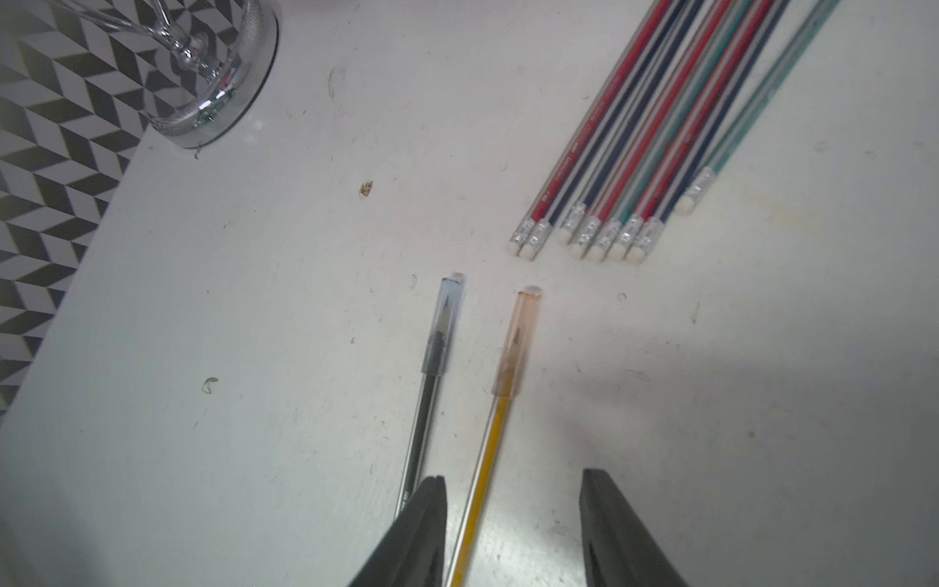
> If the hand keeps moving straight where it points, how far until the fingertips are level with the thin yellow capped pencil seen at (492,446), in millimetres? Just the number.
44
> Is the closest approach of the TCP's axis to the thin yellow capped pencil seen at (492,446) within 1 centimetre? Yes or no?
no
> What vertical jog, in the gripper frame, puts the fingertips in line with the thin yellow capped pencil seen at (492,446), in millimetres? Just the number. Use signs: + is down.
31
